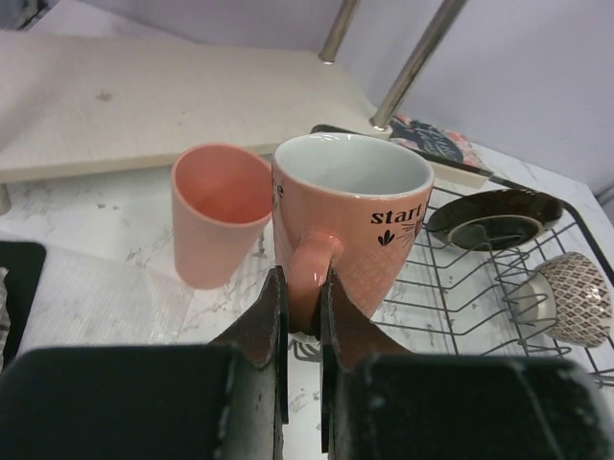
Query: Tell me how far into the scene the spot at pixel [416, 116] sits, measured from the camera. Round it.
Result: about 74 centimeters
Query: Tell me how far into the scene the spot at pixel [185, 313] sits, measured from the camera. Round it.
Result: about 35 centimeters
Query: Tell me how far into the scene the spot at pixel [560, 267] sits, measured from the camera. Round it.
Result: about 44 centimeters
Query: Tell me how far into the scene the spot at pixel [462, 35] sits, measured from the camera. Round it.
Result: about 62 centimeters
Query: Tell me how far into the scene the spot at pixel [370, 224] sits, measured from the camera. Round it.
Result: about 14 centimeters
